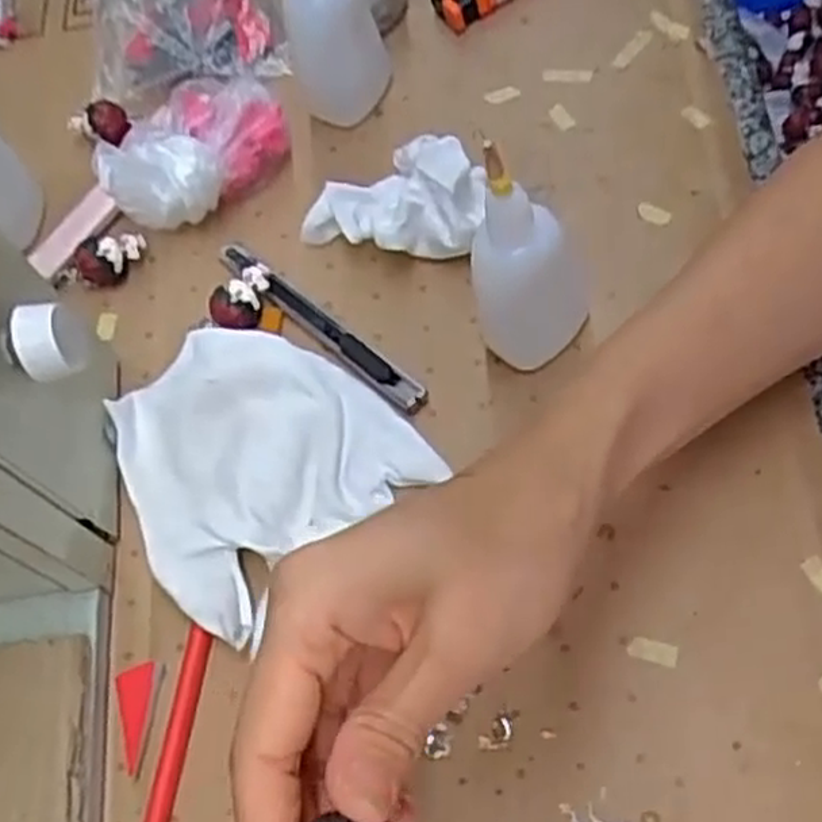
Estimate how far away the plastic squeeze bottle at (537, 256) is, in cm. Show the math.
Opposite edges: (489, 140), (531, 371)
Physical size across the view ≈ 8.4 cm
Size in the image = √((531 - 489)² + (371 - 140)²) = 235 px
Focal length ≈ 960 px
Depth = focal length × physical size / size in the image = 960 × 8.4 / 235 = 34.3 cm
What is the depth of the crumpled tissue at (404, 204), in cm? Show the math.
Opposite edges: (305, 214), (484, 214)
Physical size across the view ≈ 7.3 cm
Size in the image = 484 - 305 = 179 px
Depth = focal length × physical size / size in the image = 960 × 7.3 / 179 = 39.2 cm
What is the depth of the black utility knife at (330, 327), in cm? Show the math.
Opposite edges: (223, 250), (423, 408)
Physical size across the view ≈ 10.3 cm
Size in the image = √((423 - 223)² + (408 - 250)²) = 255 px
Depth = focal length × physical size / size in the image = 960 × 10.3 / 255 = 38.8 cm
